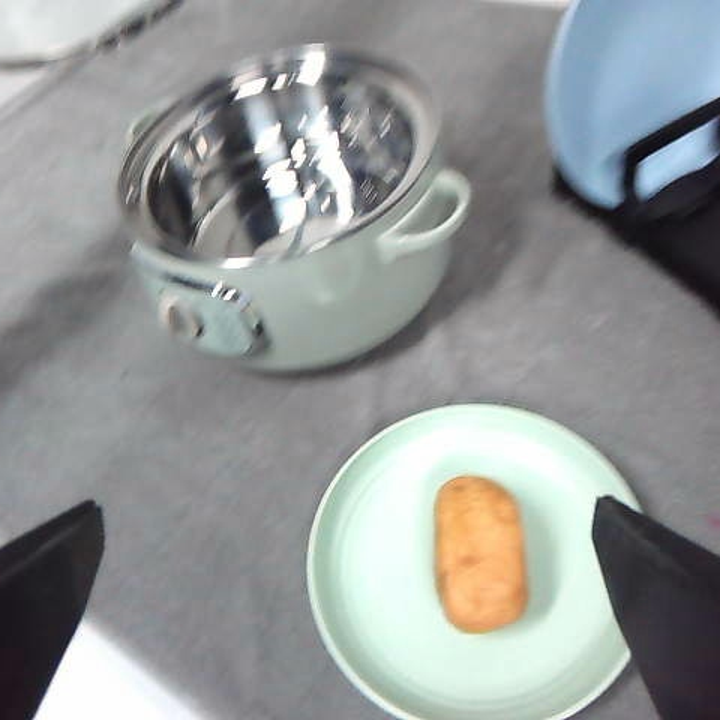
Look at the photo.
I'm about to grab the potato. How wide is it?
Roughly 51 millimeters.

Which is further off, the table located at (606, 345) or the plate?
The table lies farther out.

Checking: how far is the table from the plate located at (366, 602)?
~255 millimeters

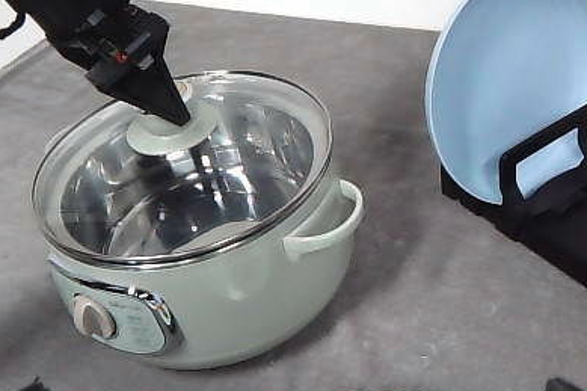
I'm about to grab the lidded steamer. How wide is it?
Roughly 222 millimeters.

